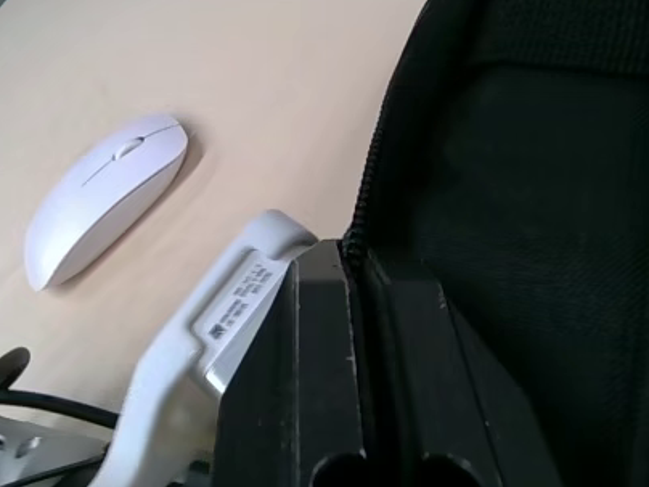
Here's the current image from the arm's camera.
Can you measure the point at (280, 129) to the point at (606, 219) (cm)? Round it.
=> 19 cm
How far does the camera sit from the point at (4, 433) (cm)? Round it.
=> 18 cm
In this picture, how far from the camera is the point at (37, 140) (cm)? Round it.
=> 39 cm
